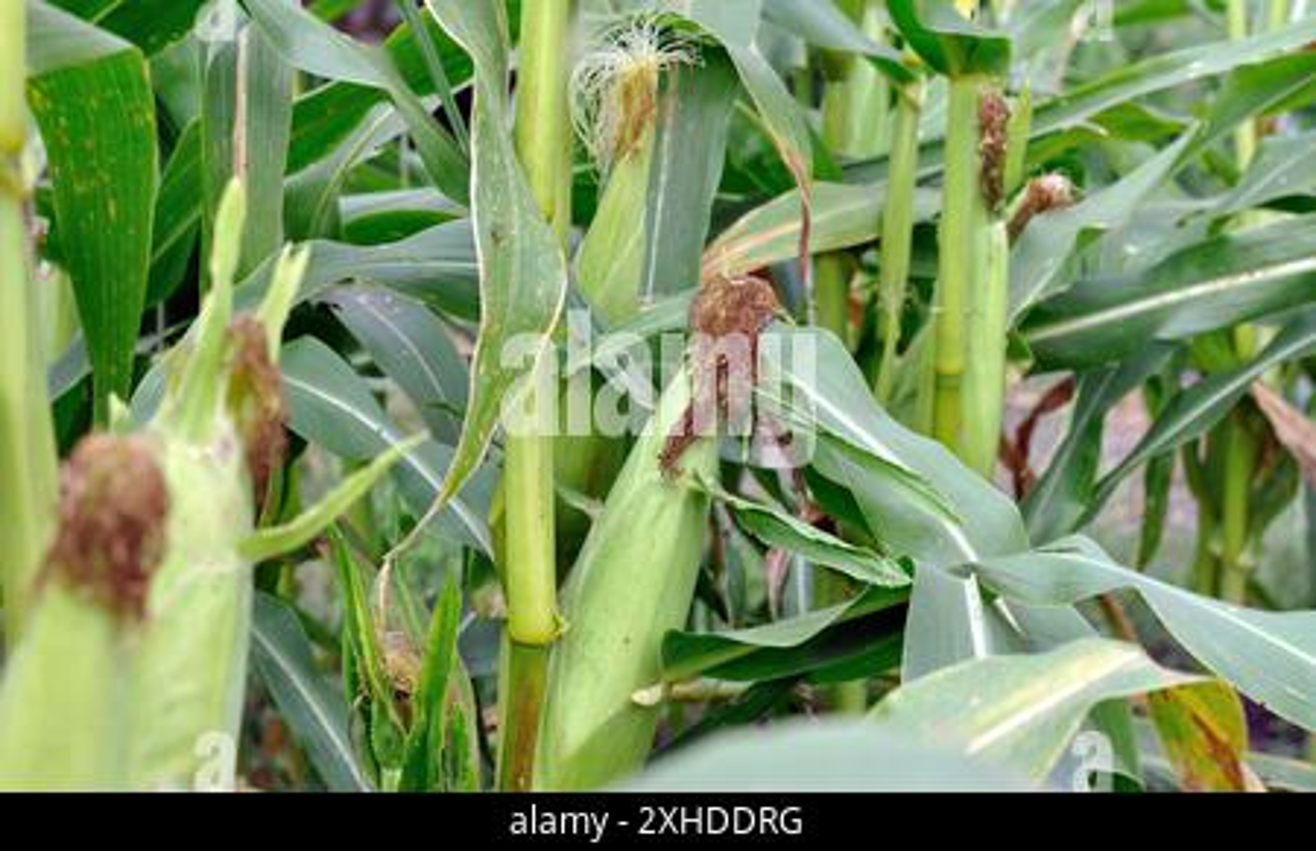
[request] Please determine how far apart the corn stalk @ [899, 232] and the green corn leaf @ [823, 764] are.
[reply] Around 1.07 m.
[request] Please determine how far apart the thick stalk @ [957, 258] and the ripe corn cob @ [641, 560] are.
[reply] Around 0.43 m.
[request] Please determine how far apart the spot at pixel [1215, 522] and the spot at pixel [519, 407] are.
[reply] Around 1.27 m.
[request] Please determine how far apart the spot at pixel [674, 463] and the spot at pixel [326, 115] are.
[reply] Around 0.55 m.
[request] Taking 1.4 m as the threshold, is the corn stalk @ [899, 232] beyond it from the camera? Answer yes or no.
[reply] Yes.
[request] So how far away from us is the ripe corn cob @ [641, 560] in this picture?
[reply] Around 1.53 m.
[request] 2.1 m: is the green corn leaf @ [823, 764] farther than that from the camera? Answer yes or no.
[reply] No.
